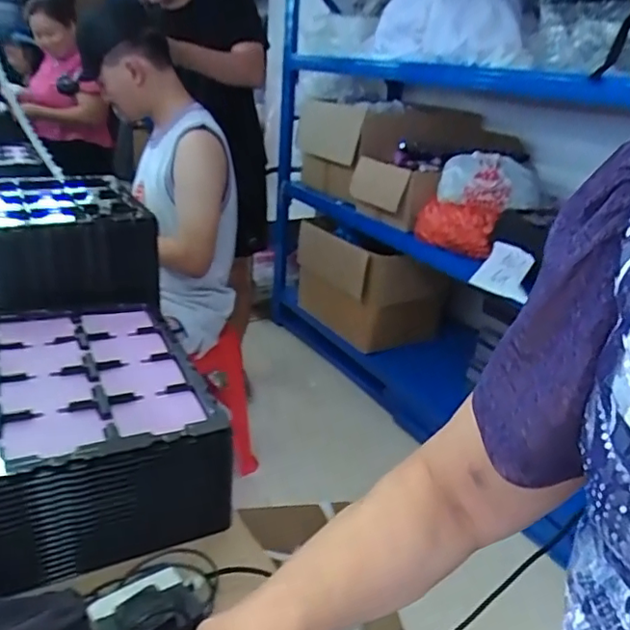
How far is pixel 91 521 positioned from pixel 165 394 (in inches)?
6.06

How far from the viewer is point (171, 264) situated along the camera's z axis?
1.544 m

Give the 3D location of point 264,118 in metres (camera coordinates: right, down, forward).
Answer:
(-0.199, -0.773, 2.295)

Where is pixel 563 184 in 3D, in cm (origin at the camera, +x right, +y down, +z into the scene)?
(79.4, -41.8, 186.2)

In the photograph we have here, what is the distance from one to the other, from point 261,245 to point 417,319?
60.8 cm

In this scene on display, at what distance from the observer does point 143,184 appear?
4.788 ft

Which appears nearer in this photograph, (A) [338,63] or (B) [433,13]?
(B) [433,13]

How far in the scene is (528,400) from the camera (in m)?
0.315

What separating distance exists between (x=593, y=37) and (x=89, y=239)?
119.3 centimetres

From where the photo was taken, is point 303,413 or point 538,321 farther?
point 303,413

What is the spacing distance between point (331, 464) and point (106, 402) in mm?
1348

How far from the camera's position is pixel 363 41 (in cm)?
200.6

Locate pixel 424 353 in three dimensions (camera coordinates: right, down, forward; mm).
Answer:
(377, 131, 2006)

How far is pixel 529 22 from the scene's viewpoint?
1.590m

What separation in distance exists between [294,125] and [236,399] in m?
1.047

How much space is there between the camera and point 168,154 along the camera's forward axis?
52.54 inches

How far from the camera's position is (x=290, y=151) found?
7.583 feet

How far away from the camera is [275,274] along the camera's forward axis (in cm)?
268.1

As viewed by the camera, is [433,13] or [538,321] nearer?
[538,321]

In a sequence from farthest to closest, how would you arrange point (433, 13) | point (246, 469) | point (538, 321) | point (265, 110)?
point (265, 110) → point (246, 469) → point (433, 13) → point (538, 321)

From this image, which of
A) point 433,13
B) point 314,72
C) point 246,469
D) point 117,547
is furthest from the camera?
point 314,72

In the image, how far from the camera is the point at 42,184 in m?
1.112

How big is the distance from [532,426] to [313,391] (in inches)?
70.17
